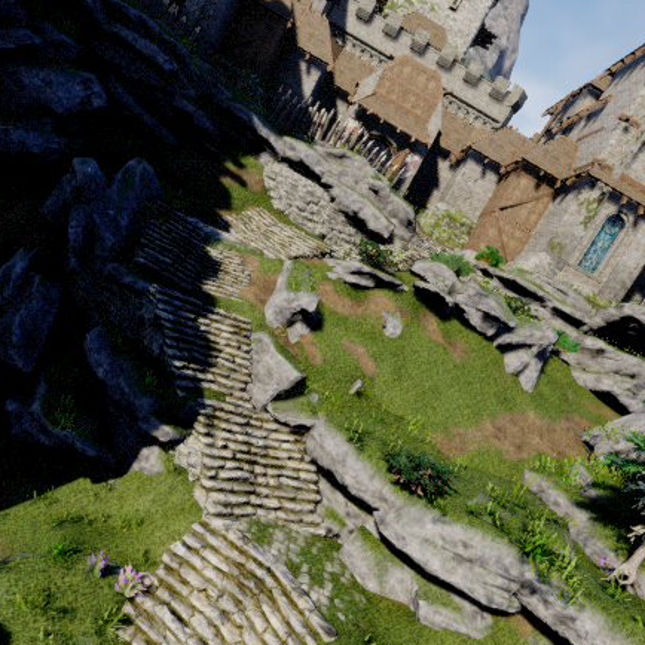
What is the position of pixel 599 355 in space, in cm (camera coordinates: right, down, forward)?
(1500, 192, 2610)

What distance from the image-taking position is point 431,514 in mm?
12225

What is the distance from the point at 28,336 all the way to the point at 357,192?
18318mm

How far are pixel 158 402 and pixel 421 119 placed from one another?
29.6 meters

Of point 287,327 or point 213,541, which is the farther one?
point 287,327

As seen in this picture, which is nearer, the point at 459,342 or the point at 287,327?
the point at 287,327

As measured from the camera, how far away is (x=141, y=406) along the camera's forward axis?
1327 cm

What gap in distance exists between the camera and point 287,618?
10025mm

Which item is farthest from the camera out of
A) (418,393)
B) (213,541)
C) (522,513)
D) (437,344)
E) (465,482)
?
(437,344)

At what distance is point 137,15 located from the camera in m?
20.8

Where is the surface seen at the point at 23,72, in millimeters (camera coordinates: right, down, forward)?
(-11091, -9172, 17984)

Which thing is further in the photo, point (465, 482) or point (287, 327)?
point (287, 327)

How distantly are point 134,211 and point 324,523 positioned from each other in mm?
13616

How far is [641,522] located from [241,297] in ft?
51.8

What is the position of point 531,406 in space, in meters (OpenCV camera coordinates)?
(9.38, 3.86, 21.45)

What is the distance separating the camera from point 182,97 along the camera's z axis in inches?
901

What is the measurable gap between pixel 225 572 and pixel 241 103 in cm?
2293

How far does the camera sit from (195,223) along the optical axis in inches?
816

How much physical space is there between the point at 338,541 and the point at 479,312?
44.4 ft

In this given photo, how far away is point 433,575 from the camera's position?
11.8 m

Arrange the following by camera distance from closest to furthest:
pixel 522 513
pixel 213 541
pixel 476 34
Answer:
pixel 213 541, pixel 522 513, pixel 476 34

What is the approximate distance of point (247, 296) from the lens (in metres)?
18.8

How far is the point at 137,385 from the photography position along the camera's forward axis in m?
13.6
